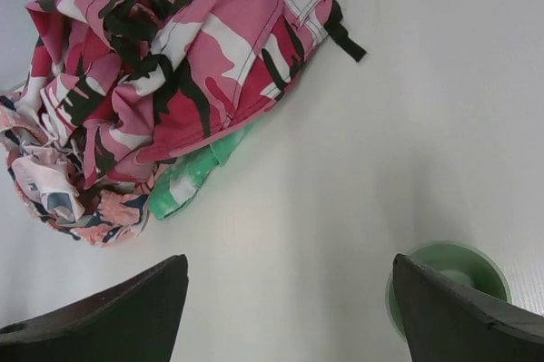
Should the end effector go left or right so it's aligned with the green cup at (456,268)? right
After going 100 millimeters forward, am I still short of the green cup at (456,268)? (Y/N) N
